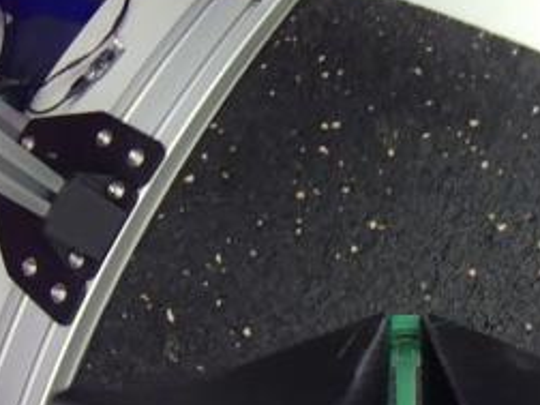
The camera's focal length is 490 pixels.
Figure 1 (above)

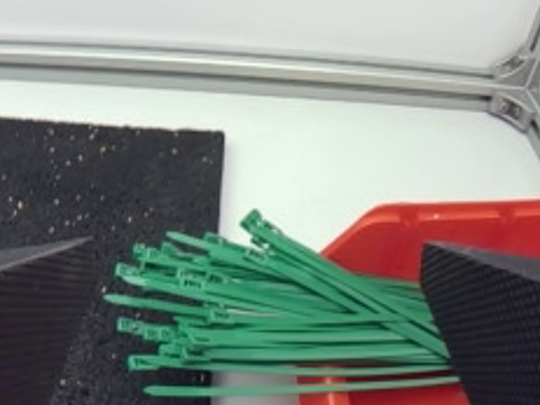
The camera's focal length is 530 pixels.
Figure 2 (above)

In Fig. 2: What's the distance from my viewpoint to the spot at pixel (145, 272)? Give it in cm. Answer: 29.5 centimetres
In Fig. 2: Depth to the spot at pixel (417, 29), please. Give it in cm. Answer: 57.1 centimetres
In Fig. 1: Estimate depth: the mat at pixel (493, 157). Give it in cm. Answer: 33.1 centimetres
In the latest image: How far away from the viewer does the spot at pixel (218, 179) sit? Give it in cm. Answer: 46.7 centimetres
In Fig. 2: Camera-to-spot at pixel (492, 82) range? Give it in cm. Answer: 58.2 centimetres
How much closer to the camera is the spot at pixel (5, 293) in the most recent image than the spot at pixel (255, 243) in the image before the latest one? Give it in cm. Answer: 27.9 centimetres
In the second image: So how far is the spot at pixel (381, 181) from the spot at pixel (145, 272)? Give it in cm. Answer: 28.1 centimetres
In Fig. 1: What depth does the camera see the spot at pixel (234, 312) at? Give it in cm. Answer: 33.8 centimetres
